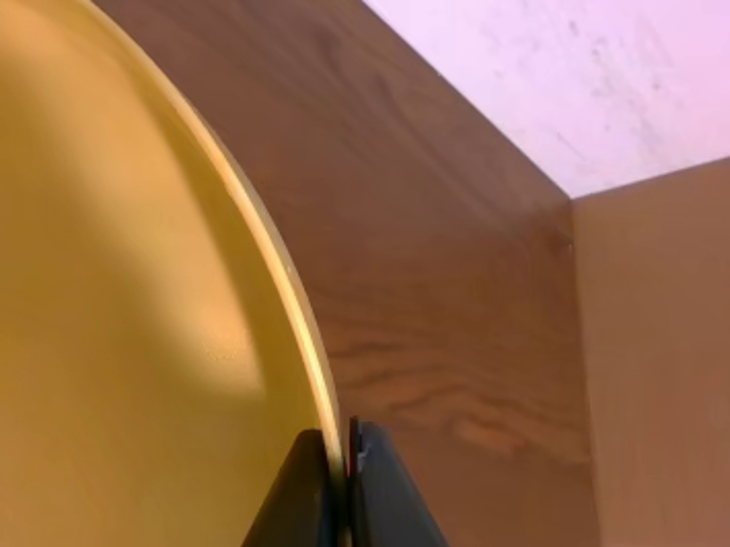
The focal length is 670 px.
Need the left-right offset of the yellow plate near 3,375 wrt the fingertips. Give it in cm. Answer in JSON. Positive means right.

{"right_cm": -6.4}

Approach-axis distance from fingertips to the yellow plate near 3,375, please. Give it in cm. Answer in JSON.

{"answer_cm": 3.7}

